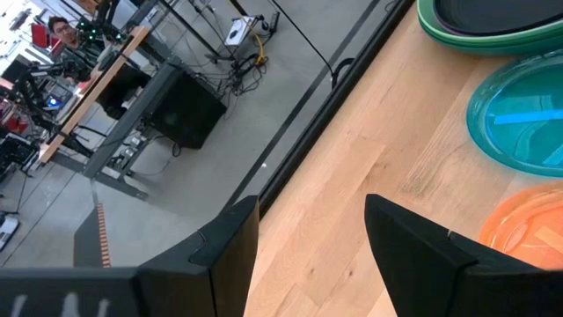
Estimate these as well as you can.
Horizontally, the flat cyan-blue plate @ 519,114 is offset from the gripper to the right.
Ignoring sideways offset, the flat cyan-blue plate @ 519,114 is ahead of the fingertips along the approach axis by twenty-one centimetres.
